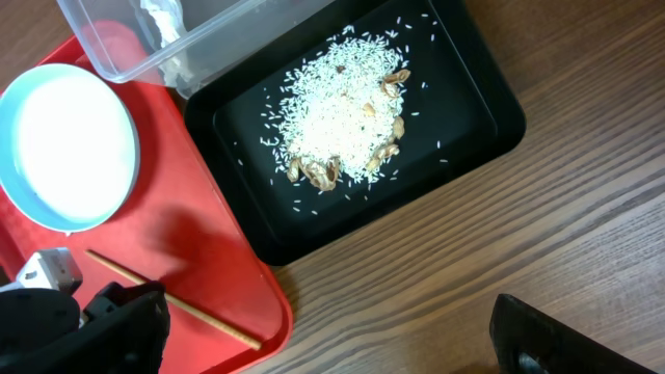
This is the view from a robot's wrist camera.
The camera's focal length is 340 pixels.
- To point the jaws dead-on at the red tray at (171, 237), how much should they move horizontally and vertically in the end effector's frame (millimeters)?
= left: 180 and down: 140
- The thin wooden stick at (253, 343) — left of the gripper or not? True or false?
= True
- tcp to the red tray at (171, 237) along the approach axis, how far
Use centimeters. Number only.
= 24.9
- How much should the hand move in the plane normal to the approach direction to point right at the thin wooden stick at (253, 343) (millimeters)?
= left: 86 and down: 244
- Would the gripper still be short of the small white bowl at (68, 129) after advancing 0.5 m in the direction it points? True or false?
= False
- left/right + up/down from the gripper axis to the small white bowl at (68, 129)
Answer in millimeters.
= left: 303 and down: 29
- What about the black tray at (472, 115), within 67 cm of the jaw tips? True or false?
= True
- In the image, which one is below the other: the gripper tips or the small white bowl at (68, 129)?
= The gripper tips
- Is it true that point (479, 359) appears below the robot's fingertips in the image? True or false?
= True
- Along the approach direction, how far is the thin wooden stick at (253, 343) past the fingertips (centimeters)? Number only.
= 19.6
